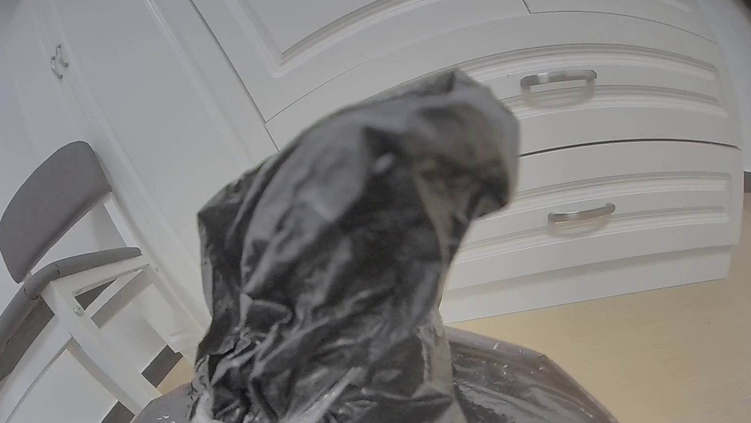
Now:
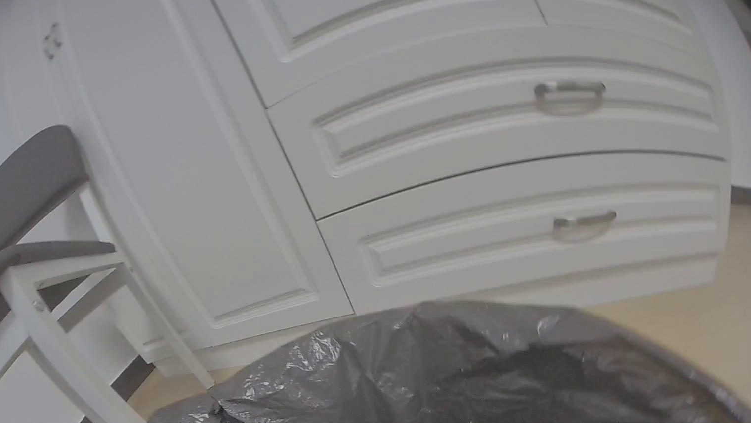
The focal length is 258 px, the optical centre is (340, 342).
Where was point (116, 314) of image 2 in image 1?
[144, 308]
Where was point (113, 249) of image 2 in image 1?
[139, 252]
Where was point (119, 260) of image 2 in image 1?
[145, 262]
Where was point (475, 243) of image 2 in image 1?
[469, 239]
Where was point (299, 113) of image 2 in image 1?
[294, 124]
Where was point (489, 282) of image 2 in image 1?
[485, 277]
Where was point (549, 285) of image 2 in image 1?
[548, 279]
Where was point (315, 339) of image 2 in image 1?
moved
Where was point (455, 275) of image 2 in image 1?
[450, 271]
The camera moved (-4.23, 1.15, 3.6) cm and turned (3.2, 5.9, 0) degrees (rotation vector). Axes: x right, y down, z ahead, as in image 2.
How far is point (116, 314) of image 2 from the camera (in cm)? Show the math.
Match in image 1: (144, 308)
Lens distortion: too large to triangulate
Estimated depth ≈ 65.3 cm
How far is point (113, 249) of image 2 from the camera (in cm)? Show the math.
Match in image 1: (139, 252)
Lens distortion: too large to triangulate
Estimated depth ≈ 40.4 cm
